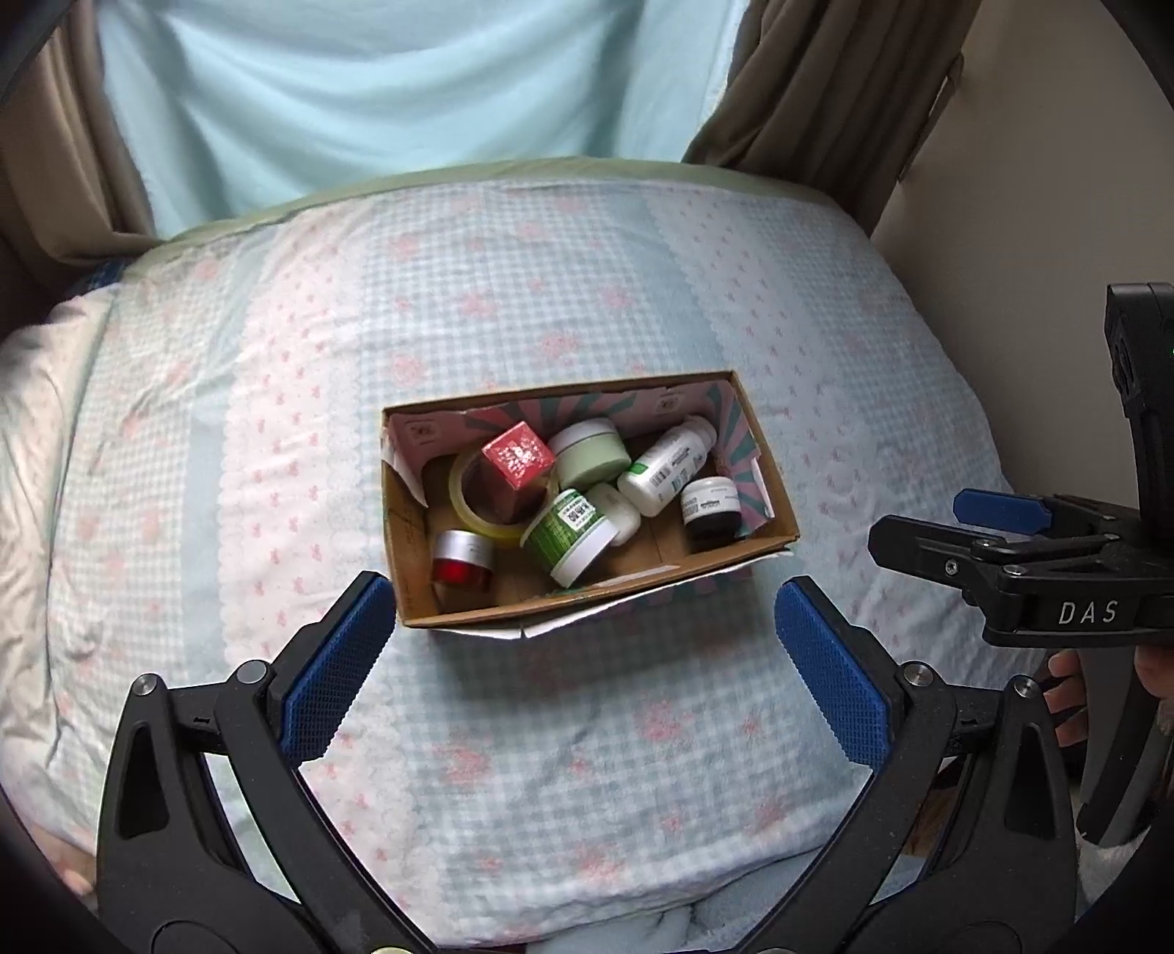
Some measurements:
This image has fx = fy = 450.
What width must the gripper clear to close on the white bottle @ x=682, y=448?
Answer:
4.8 centimeters.
